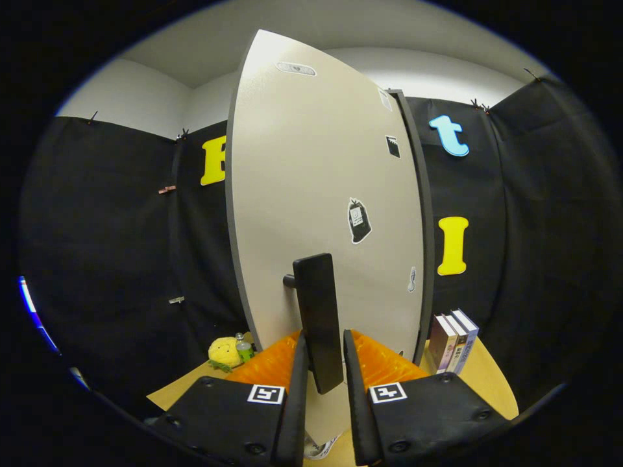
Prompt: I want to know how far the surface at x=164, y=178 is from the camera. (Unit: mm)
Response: 951 mm.

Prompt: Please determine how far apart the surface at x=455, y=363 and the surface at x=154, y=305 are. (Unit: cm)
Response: Straight line: 128 cm.

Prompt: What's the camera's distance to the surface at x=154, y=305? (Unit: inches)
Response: About 32 in from the camera.

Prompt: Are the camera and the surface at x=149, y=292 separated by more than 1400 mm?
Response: no

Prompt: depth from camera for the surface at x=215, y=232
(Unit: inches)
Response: 37 in from the camera.

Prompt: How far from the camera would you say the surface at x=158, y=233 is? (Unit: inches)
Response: 36 in from the camera.

